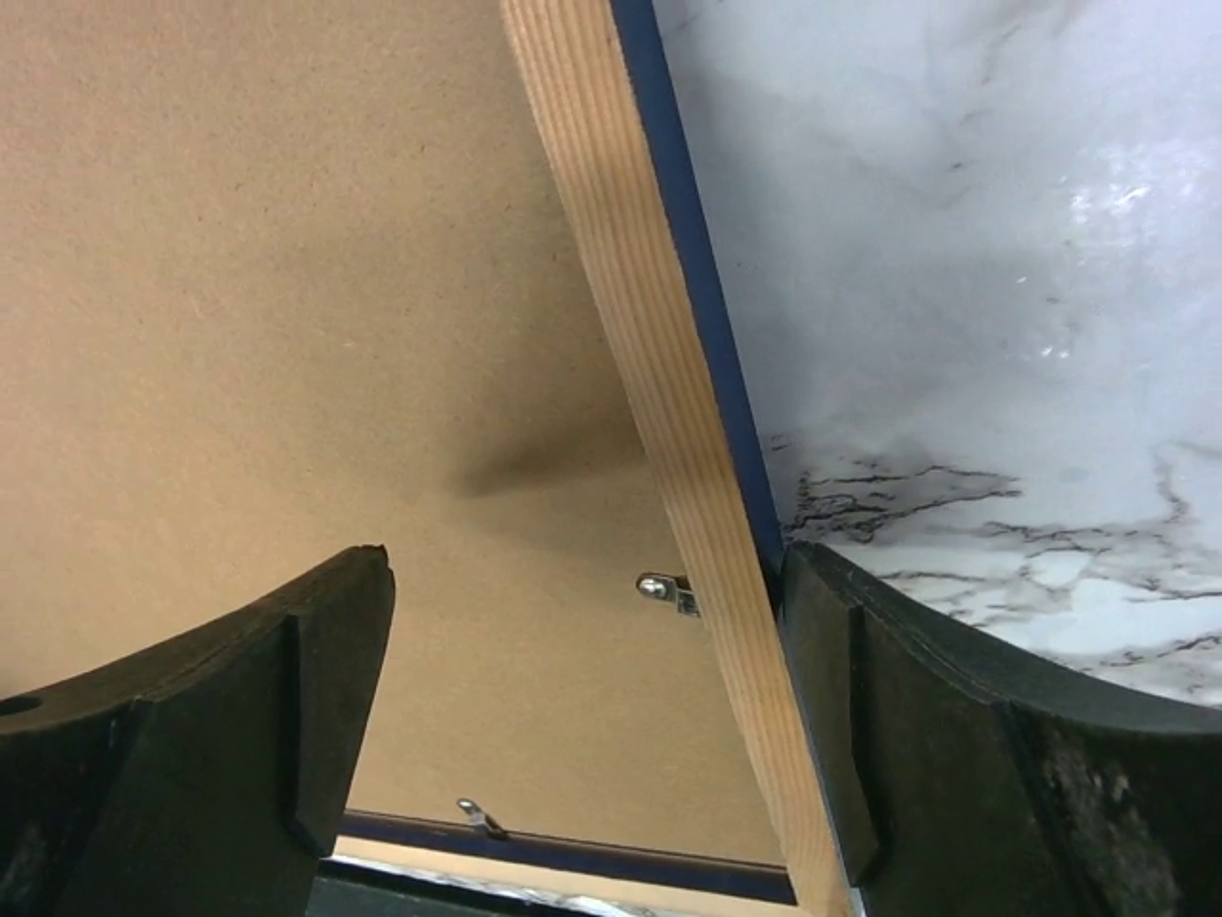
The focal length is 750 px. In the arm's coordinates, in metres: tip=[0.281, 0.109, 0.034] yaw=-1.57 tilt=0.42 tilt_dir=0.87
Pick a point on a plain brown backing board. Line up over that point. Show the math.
Plain brown backing board: pixel (298, 319)
Going straight down, the gripper lands at: (607, 521)
Offset right in the picture ≈ -0.067 m
Offset up in the picture ≈ 0.038 m
Picture right, in the arm's axes = (cos(yaw), sin(yaw)) = (cos(-1.57), sin(-1.57)) = (0.001, -1.000)
Picture up, in the arm's axes = (-sin(yaw), cos(yaw)) = (1.000, 0.001)
Move = offset right * picture right + offset up * picture up = -0.067 * (0.001, -1.000) + 0.038 * (1.000, 0.001) = (0.038, 0.067) m
Goal = tip + move = (0.281, 0.109) + (0.038, 0.067) = (0.319, 0.176) m
Distance to move = sqrt(0.038^2 + 0.067^2) = 0.077 m
Already lined up (within 0.02 m)? 0.077 >= 0.02, so no
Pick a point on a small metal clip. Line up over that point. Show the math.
Small metal clip: pixel (659, 587)
Going straight down, the gripper lands at: (607, 521)
Offset right in the picture ≈ 0.012 m
Offset up in the picture ≈ -0.015 m
Picture right, in the arm's axes = (cos(yaw), sin(yaw)) = (cos(-1.57), sin(-1.57)) = (0.001, -1.000)
Picture up, in the arm's axes = (-sin(yaw), cos(yaw)) = (1.000, 0.001)
Move = offset right * picture right + offset up * picture up = 0.012 * (0.001, -1.000) + (-0.015) * (1.000, 0.001) = (-0.015, -0.012) m
Goal = tip + move = (0.281, 0.109) + (-0.015, -0.012) = (0.266, 0.097) m
Distance to move = sqrt((-0.015)^2 + (-0.012)^2) = 0.019 m
Already lined up (within 0.02 m)? 0.019 < 0.02, so yes
